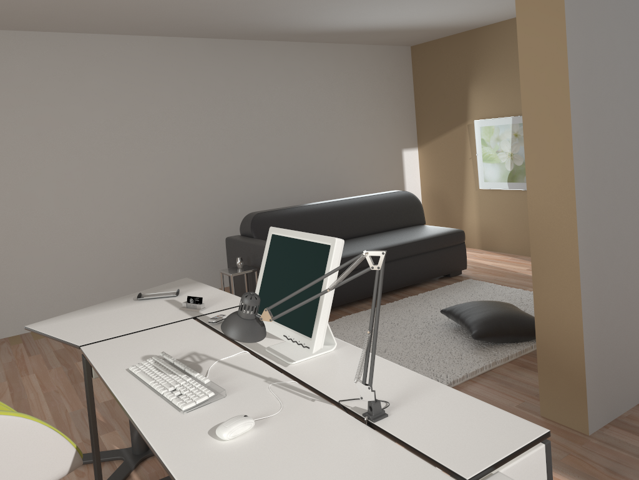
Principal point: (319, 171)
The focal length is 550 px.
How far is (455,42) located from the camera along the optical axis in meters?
6.68

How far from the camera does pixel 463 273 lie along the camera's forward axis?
562 centimetres

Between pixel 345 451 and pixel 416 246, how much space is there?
3890 millimetres

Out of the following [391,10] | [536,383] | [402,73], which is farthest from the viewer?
[402,73]

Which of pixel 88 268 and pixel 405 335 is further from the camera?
pixel 88 268

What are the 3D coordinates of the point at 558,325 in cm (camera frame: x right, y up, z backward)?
(114, -73, -262)

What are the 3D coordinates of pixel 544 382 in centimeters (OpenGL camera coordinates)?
(111, -104, -271)

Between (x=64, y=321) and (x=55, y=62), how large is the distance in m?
3.09

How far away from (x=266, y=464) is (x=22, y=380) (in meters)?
3.18

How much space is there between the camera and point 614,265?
105 inches

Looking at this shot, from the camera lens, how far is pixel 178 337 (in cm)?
226

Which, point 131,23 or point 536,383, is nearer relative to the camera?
point 536,383

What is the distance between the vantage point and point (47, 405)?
332 cm

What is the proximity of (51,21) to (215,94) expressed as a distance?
172 centimetres

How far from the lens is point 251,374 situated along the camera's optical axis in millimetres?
1839

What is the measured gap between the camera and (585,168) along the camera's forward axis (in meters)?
2.52

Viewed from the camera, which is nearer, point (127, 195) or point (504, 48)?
point (127, 195)

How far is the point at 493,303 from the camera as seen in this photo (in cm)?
389

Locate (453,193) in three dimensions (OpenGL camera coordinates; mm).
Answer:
(1692, -271, -6944)

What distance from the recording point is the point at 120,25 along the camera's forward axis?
16.1ft

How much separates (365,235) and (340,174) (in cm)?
134

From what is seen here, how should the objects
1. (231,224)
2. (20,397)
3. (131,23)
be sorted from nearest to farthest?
(20,397) → (131,23) → (231,224)

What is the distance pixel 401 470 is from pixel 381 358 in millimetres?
643
